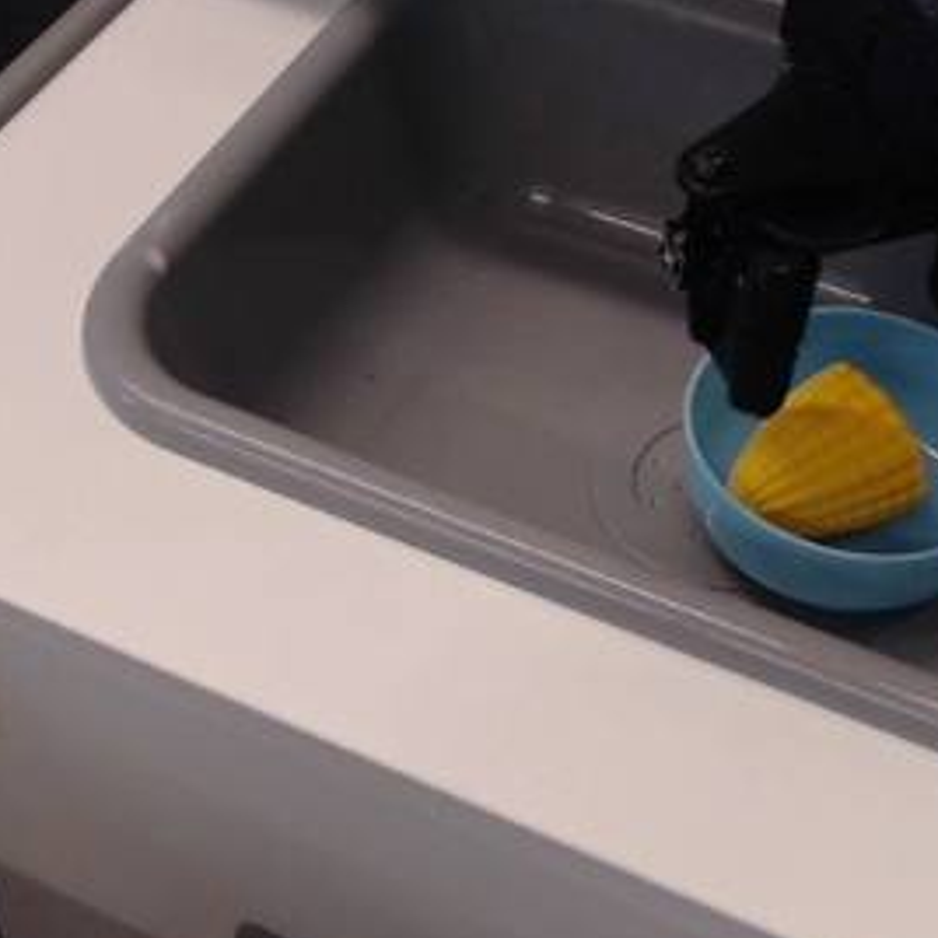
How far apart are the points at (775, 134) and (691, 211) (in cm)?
2.1
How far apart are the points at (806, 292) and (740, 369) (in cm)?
2.3
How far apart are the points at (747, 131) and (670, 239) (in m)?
0.025
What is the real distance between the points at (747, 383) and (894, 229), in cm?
4.1
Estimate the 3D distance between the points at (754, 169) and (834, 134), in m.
0.019
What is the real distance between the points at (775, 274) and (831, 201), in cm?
2.6
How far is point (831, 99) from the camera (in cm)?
40.4
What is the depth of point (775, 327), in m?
0.409
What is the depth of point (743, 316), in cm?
40.6
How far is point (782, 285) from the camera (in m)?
0.400
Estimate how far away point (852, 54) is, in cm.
39.4
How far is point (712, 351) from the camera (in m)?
0.445
